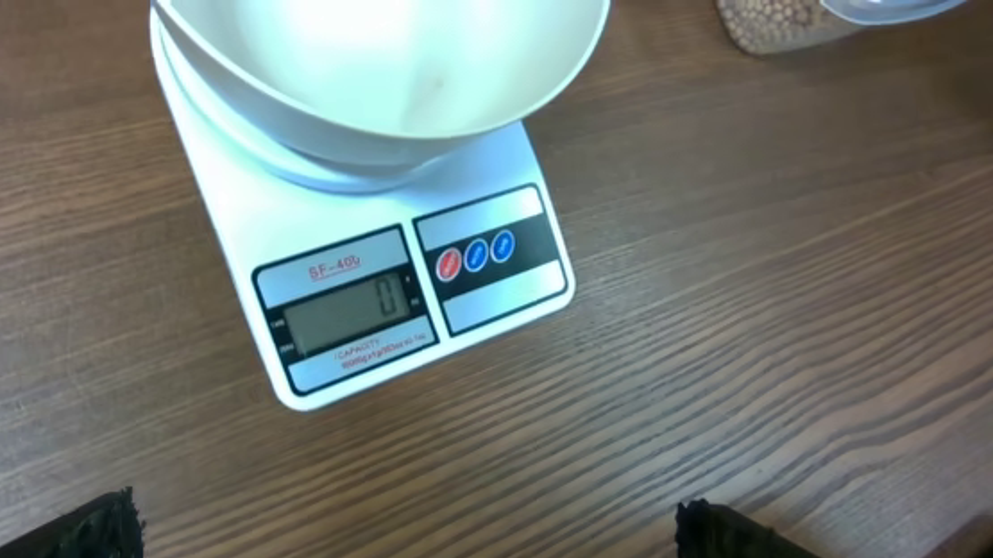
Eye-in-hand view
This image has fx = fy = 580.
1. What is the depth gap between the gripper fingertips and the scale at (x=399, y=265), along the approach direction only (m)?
The scale at (x=399, y=265) is 0.168 meters ahead.
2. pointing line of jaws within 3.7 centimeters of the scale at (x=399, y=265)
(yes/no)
Yes
